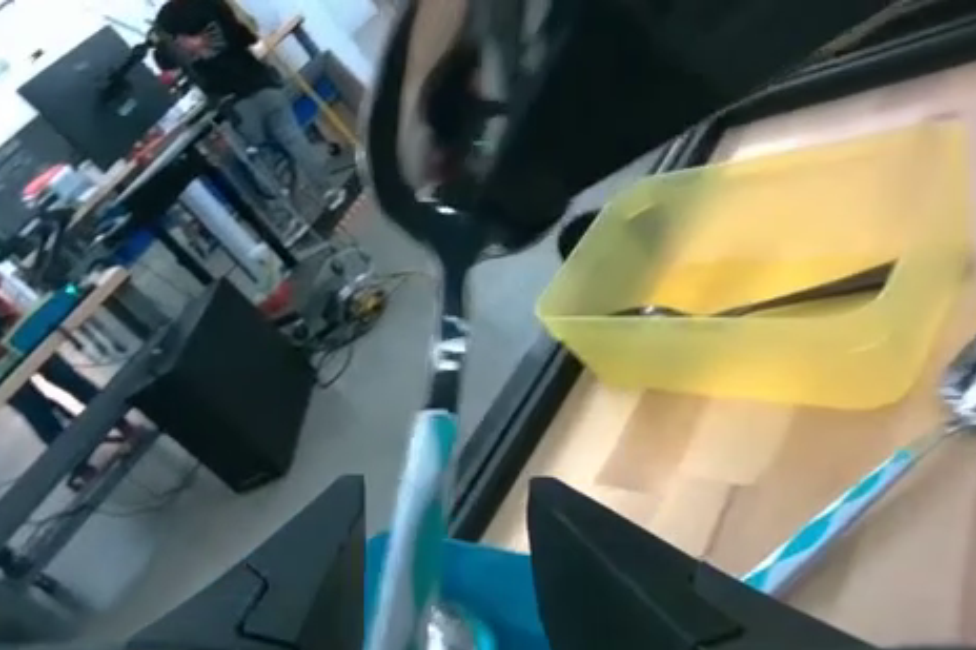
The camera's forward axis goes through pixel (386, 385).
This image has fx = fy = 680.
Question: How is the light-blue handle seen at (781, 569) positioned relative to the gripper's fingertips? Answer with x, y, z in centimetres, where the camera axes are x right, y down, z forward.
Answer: (14.7, 5.4, 15.9)

